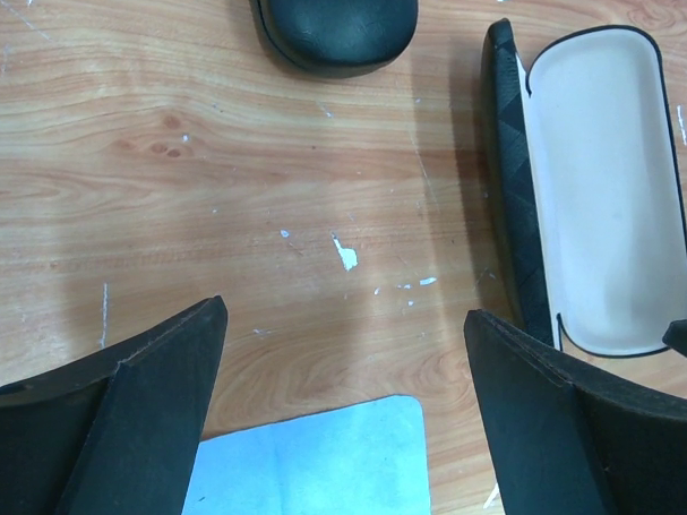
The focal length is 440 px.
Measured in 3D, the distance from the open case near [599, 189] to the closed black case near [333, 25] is 154 millimeters.
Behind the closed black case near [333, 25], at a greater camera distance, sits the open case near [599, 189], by 65 millimeters.
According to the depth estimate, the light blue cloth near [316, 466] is 180 millimeters from the camera.
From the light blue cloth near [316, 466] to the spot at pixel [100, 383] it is 124 millimeters.
